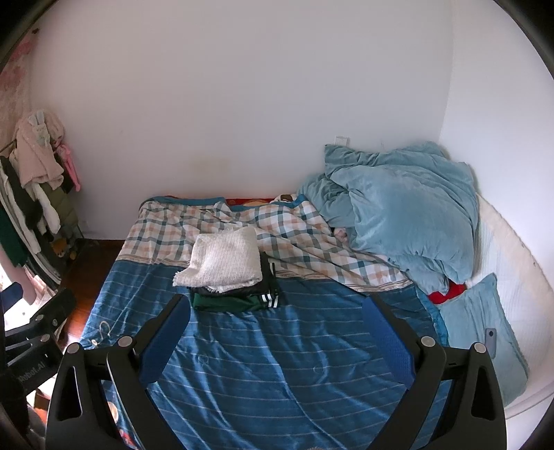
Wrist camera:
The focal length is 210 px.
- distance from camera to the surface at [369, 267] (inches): 39
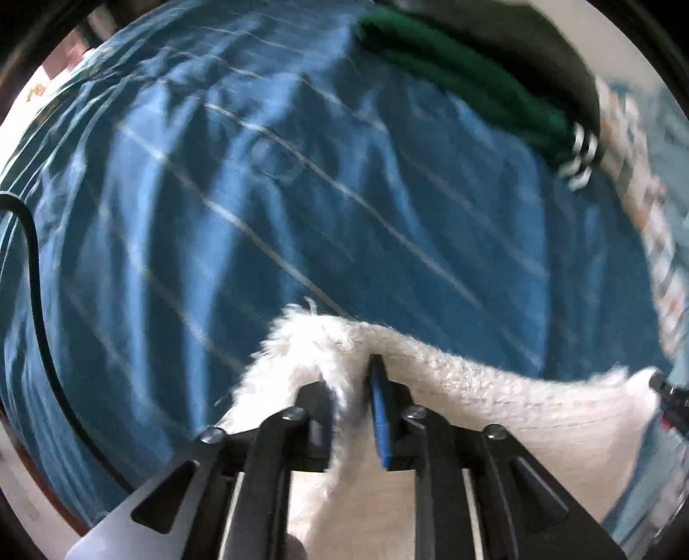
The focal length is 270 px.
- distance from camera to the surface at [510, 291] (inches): 8
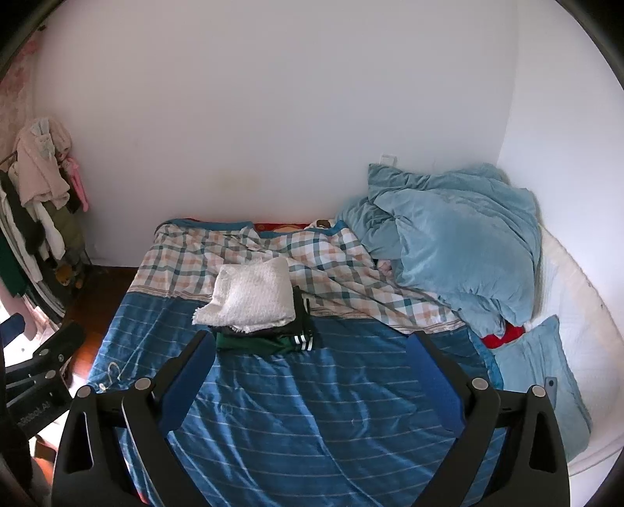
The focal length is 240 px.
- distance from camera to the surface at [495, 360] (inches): 29
